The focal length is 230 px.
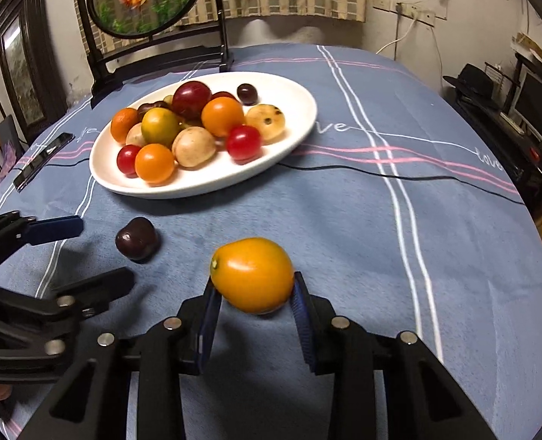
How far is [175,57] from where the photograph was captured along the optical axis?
40.5cm

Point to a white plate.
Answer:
(291,139)

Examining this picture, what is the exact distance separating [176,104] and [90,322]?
20.1cm

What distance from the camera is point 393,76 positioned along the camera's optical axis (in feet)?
1.140

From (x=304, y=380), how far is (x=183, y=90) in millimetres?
244

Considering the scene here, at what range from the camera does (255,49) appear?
0.494 metres

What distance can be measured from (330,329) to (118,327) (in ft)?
0.432

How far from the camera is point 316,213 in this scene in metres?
0.165

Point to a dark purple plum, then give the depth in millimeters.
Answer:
(136, 238), 139 millimeters

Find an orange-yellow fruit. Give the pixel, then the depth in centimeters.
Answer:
[252,273], 9.5 centimeters

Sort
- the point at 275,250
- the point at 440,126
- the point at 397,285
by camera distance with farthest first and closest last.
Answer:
the point at 440,126, the point at 397,285, the point at 275,250

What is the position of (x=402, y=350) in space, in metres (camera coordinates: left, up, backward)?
(-0.045, -0.043, -0.060)

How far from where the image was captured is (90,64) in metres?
0.345

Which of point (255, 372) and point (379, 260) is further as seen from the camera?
point (379, 260)

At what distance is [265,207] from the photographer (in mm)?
169

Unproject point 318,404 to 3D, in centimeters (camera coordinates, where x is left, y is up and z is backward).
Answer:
(-2.7, -9.6, -9.2)

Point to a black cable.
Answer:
[393,176]

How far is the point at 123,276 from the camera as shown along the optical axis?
0.351 feet

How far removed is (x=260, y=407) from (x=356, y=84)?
0.407 metres

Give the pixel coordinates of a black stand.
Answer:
(146, 2)

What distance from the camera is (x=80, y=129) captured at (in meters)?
0.319

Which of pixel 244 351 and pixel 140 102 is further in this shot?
pixel 140 102
